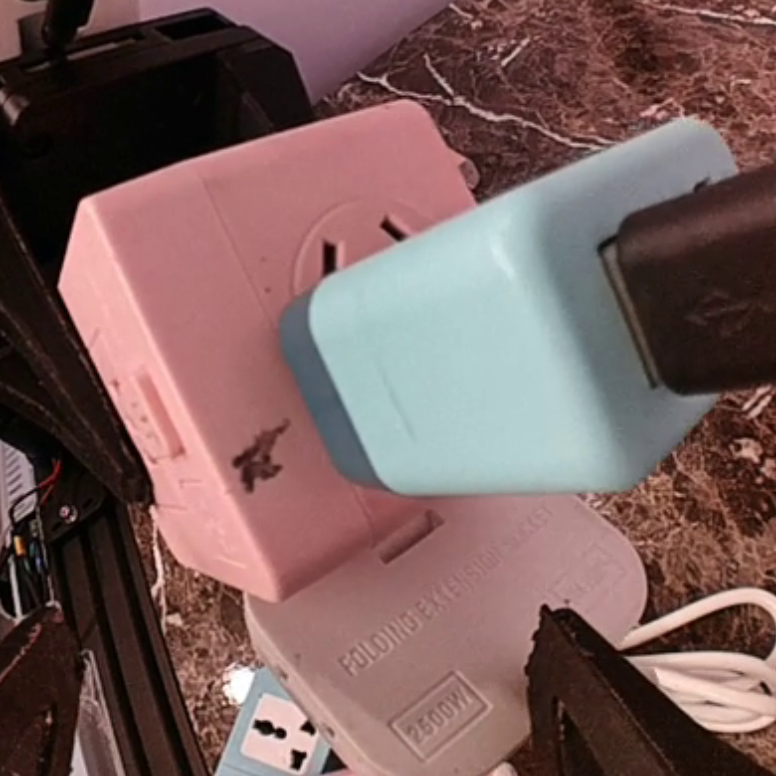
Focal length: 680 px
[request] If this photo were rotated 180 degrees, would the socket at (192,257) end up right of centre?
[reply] yes
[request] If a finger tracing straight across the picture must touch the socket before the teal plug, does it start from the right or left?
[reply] left
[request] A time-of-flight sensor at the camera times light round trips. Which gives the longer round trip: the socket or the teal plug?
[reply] the socket
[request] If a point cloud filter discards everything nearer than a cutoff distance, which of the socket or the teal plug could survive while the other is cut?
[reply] the socket
